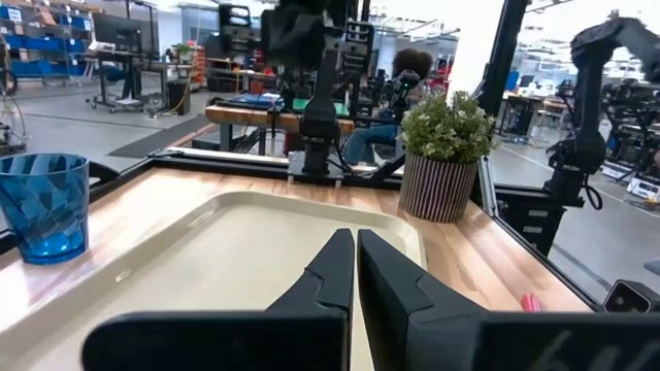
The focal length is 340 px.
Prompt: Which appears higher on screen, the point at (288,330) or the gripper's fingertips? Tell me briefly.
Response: The gripper's fingertips are higher in the shot.

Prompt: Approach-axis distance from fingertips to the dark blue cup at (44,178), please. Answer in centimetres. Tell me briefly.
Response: 23.6 cm from the fingertips.

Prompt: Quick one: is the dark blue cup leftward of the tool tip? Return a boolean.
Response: true

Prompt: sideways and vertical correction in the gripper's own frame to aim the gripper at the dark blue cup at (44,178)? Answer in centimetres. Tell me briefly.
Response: You'd move 31.7 cm left and 5.5 cm down.

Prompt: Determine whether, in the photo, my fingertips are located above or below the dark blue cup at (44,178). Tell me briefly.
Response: In the photo, the fingertips are below the dark blue cup at (44,178).

